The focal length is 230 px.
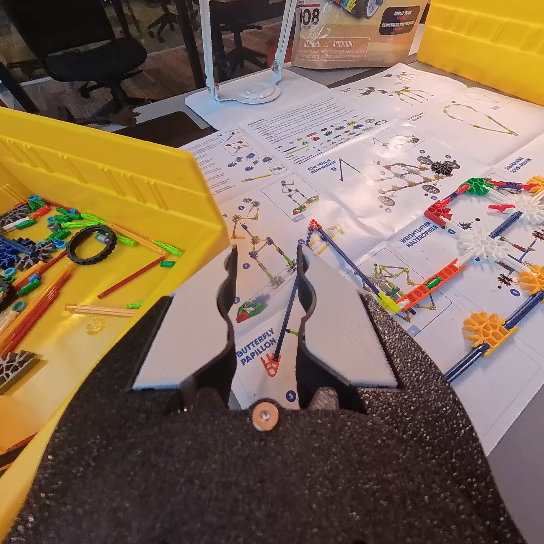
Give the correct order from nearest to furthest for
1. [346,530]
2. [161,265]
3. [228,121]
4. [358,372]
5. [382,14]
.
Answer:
[346,530] → [358,372] → [161,265] → [228,121] → [382,14]

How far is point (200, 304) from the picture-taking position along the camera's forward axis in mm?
90

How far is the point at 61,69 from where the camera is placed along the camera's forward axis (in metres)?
1.312

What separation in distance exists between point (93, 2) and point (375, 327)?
2430 mm

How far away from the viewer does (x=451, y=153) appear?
0.967 feet

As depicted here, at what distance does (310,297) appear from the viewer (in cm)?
10.1

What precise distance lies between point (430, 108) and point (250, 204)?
338 mm

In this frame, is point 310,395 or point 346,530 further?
point 310,395

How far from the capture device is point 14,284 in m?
0.202

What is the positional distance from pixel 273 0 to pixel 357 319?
222.9cm

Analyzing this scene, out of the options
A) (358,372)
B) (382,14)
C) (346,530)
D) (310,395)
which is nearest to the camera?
(346,530)

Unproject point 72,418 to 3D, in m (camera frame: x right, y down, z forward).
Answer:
(-0.048, 0.035, 0.055)

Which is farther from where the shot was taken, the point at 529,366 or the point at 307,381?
the point at 529,366

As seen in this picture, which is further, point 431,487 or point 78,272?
point 78,272

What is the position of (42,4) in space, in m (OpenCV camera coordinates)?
(-1.280, -1.491, 1.270)

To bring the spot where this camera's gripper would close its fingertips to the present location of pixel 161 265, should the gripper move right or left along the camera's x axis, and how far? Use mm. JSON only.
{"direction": "left", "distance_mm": 102}

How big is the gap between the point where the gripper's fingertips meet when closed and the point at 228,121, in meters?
0.316

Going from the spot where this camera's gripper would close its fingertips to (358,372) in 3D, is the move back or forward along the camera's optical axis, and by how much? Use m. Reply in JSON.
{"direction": "back", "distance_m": 0.087}

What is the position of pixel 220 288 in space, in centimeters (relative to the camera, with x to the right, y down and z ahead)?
(-2.2, 0.7, 9.8)

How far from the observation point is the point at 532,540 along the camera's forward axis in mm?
116

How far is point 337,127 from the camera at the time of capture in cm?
34.3

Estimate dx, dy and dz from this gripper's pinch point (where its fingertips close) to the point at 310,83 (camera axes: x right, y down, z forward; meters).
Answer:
(0.073, -0.338, 0.274)

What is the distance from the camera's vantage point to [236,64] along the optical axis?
2.114 meters

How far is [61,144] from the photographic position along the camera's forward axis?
0.183m

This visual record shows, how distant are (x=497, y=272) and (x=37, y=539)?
290 mm

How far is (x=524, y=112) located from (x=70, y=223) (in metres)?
0.618

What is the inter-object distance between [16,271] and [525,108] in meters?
0.676
